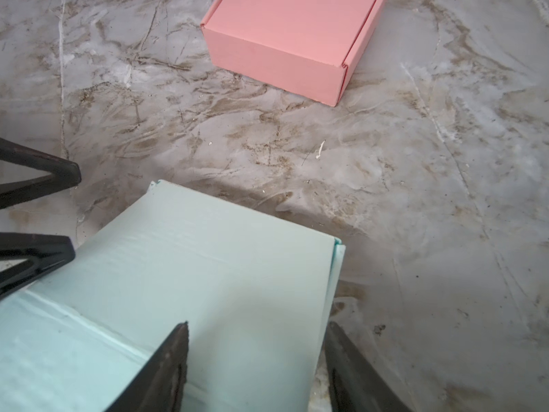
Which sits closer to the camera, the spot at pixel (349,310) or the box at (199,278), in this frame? That's the box at (199,278).
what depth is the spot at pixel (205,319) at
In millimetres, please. Depth: 107 millimetres.
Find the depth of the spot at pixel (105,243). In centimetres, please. Approximately 12.9 centimetres.
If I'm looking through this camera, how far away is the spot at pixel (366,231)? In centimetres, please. The spot at pixel (366,231) sits about 19.7 centimetres away.
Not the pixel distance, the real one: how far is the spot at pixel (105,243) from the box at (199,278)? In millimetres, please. About 62 millimetres apart.
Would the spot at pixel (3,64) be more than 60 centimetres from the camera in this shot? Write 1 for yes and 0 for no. 0
